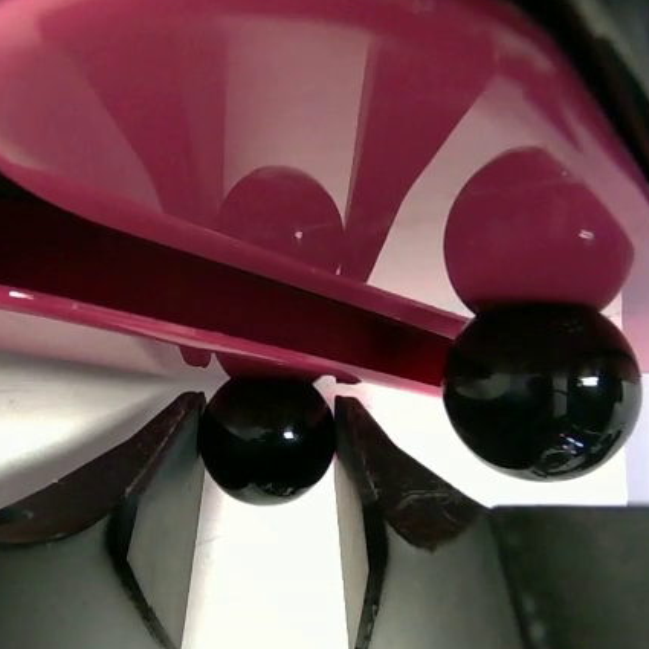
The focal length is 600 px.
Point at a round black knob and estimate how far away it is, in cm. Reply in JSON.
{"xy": [541, 393], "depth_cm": 8.8}
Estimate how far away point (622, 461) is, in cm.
51.1
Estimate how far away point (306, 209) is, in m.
0.07
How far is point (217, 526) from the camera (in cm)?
16.8
